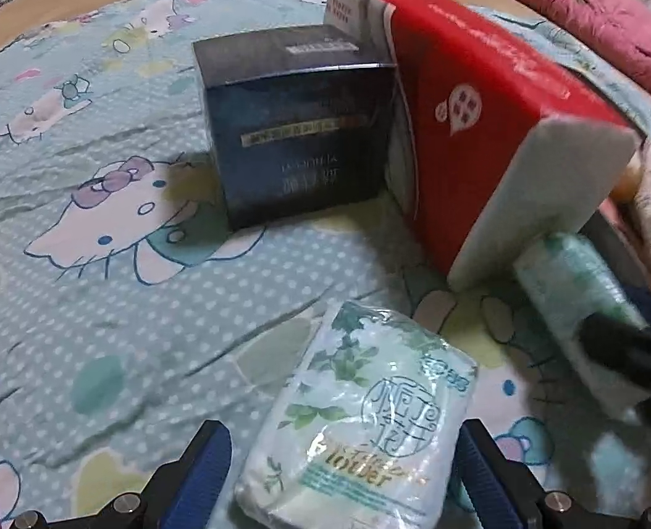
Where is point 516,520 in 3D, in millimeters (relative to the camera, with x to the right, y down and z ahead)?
(41, 53, 60)

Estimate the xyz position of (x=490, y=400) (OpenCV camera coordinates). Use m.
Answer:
(0.063, 0.050, 0.128)

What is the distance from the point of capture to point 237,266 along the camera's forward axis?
15.0 cm

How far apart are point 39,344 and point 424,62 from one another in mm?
181

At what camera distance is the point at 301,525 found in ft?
0.26

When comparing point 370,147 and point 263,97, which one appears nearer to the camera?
point 263,97

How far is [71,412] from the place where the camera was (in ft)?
0.34

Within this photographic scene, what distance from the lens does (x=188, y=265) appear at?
14.8 centimetres

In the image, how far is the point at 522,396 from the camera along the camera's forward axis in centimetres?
13.0

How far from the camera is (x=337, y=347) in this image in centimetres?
11.6

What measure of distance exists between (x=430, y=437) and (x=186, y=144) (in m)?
0.19

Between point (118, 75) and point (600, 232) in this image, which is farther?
point (118, 75)

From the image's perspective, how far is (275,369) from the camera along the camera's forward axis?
0.13m

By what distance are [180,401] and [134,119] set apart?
0.601ft

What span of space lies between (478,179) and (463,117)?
0.073 feet

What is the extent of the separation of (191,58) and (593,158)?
0.29 metres

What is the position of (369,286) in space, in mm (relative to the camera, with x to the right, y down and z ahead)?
(17, 9, 151)

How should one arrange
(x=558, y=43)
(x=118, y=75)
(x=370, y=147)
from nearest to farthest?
(x=370, y=147) → (x=118, y=75) → (x=558, y=43)

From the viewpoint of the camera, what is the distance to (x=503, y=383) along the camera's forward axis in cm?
13.3

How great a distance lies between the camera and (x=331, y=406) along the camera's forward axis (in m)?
0.10

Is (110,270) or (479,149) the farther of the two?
(110,270)

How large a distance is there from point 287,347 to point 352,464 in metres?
0.05

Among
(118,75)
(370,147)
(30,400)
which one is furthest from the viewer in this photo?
(118,75)
